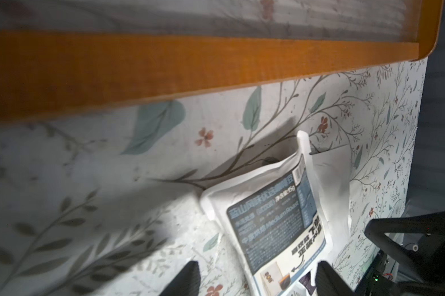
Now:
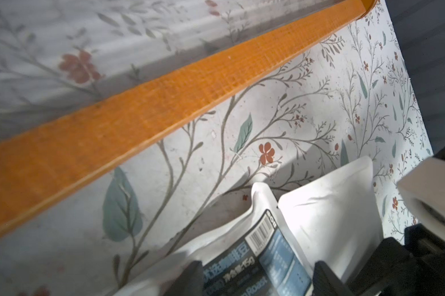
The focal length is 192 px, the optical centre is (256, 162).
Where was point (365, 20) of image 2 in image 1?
[410, 64]
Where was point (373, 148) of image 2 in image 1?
[375, 164]
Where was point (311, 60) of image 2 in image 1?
[369, 75]
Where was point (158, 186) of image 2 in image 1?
[271, 108]
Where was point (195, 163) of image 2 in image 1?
[290, 106]
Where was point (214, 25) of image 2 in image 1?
[333, 18]
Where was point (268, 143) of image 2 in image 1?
[326, 118]
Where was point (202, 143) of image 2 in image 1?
[298, 95]
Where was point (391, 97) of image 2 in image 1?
[400, 134]
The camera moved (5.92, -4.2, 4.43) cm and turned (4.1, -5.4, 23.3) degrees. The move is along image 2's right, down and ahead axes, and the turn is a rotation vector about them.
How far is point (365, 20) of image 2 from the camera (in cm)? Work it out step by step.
Match in image 1: (410, 64)
Lens distortion: small, but non-square pixels can throw off triangulation
Estimated depth ≈ 28.3 cm
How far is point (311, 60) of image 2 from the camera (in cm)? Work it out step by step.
Match in image 1: (369, 75)
Lens distortion: small, but non-square pixels can throw off triangulation
Estimated depth ≈ 18.9 cm
